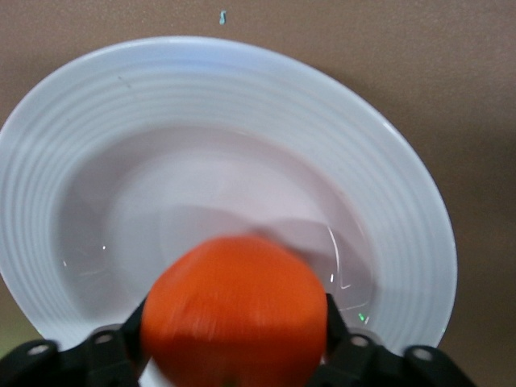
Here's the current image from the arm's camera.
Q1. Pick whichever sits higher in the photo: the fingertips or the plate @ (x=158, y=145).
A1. the plate @ (x=158, y=145)

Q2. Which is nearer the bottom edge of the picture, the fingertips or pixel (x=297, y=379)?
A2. pixel (x=297, y=379)

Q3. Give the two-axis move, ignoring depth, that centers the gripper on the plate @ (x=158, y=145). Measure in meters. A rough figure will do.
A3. 0.03 to the left / 0.09 up

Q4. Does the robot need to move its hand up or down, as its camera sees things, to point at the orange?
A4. up

